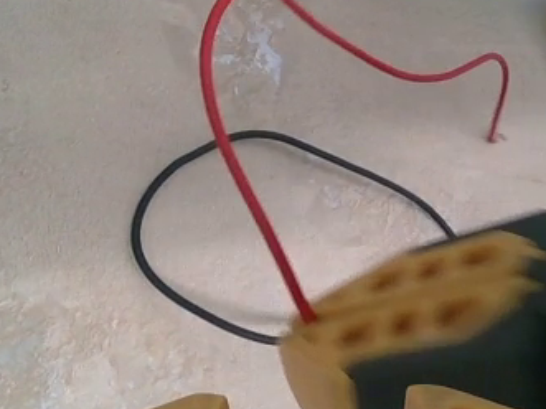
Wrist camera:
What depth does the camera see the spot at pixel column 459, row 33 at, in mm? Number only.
345
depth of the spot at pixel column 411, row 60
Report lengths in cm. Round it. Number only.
32
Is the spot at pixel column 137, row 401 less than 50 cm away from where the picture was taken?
yes
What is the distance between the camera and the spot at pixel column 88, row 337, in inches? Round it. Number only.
9
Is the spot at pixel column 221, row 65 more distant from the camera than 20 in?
no
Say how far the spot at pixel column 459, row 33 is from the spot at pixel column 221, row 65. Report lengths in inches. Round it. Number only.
6
